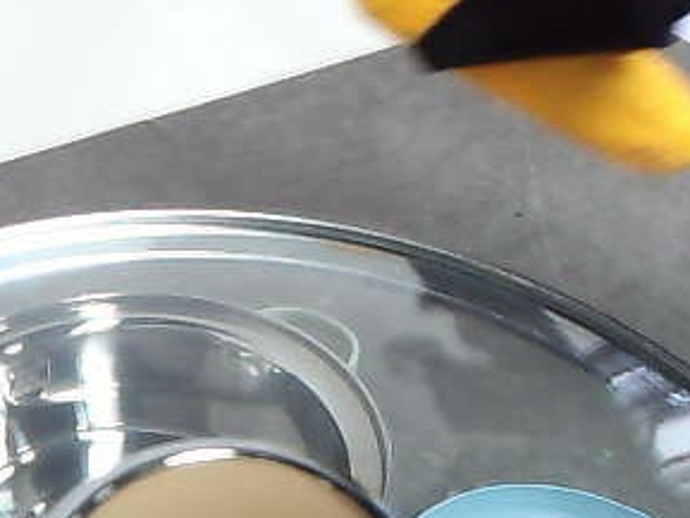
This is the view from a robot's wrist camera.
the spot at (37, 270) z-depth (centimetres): 19.2
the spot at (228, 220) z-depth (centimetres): 20.3
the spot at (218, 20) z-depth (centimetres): 97.4
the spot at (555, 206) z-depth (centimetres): 90.2
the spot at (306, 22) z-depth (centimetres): 103.7
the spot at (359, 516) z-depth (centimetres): 10.6
